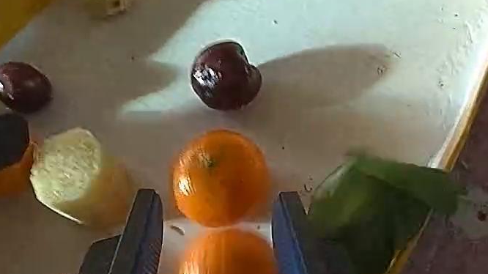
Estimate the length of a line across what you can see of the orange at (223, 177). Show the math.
Physical size ≈ 3.4 cm
Endpoints: (172, 186), (268, 170)
Size in pixels = sqrt((268 - 172)^2 + (186 - 170)^2) = 97 px
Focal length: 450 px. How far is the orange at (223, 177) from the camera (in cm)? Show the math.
Depth = focal length * physical size / size in pixels = 450 * 3.4 / 97 = 15.8 cm
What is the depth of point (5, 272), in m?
0.166
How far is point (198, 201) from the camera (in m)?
0.151
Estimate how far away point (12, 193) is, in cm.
18.5
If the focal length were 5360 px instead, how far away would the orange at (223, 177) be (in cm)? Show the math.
Depth = focal length * physical size / size in pixels = 5360 * 3.4 / 97 = 187.9 cm
